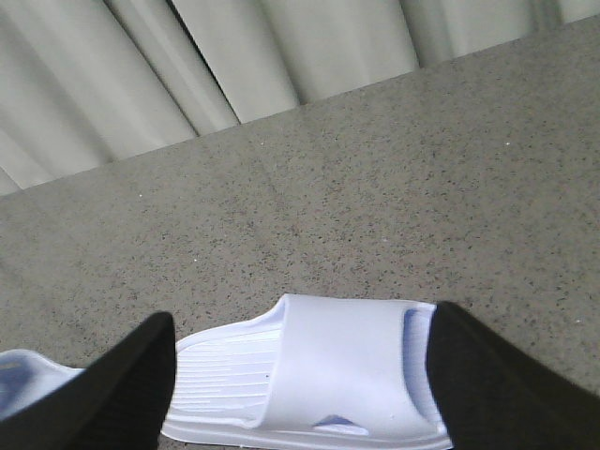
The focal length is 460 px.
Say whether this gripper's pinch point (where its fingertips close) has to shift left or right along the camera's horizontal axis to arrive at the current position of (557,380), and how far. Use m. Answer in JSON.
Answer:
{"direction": "right", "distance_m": 0.042}

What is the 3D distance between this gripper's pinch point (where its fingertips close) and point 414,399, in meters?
0.169

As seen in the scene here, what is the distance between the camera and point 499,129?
45.1 centimetres

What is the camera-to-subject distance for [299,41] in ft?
2.023

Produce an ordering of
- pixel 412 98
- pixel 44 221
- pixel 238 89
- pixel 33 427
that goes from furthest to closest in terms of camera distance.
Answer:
1. pixel 44 221
2. pixel 238 89
3. pixel 412 98
4. pixel 33 427

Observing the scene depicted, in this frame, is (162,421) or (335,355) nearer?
(162,421)

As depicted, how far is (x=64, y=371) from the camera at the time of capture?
421 millimetres

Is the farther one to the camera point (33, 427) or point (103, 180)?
point (103, 180)

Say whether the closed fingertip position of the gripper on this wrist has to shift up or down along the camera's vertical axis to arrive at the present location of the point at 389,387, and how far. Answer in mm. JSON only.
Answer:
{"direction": "down", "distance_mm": 64}

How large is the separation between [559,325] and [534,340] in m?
0.018

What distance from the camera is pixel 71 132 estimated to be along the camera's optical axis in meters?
0.742

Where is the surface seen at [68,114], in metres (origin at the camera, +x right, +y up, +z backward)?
(-0.370, 0.159, -0.731)

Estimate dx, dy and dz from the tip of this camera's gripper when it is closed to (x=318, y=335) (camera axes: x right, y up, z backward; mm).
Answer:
(8, -42, -167)

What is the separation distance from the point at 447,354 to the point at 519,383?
0.090 ft

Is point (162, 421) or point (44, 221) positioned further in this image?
point (44, 221)

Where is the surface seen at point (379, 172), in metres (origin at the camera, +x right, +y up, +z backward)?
(0.079, 0.045, -0.476)

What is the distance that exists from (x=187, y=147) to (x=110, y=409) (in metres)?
0.652

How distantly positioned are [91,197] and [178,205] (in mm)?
200

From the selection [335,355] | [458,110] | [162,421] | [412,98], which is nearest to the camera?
[162,421]

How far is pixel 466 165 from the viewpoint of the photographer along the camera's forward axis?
0.431 meters

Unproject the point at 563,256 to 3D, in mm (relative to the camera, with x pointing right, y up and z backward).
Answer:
(182, -29, -324)

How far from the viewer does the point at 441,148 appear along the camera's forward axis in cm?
46.4

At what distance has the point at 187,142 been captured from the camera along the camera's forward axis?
2.341 feet

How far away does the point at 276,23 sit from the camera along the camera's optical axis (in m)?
0.607

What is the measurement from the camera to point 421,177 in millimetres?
444

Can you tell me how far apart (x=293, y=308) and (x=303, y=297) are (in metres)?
0.018

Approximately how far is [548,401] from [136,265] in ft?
1.650
